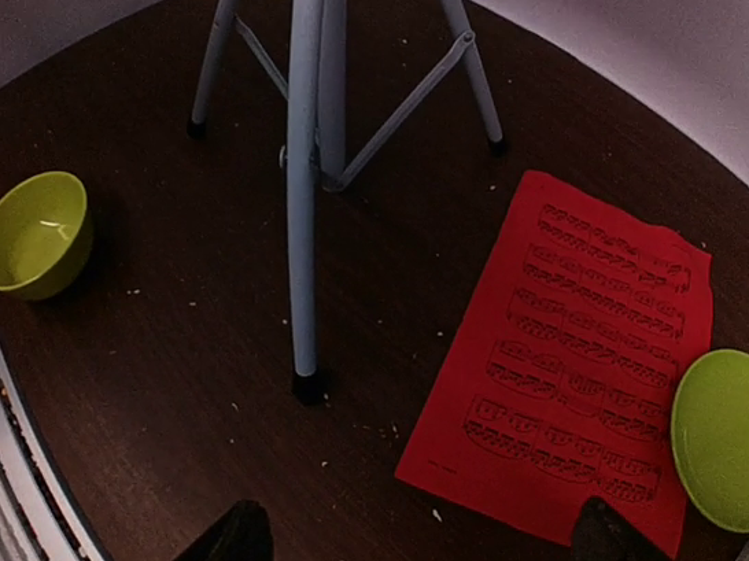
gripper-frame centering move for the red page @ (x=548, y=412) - Right by 90mm; down by 119mm.
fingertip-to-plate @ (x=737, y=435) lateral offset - Right by 259mm.
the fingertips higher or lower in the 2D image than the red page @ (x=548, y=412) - Lower.
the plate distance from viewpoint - 298mm.
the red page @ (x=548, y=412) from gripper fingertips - 232mm.
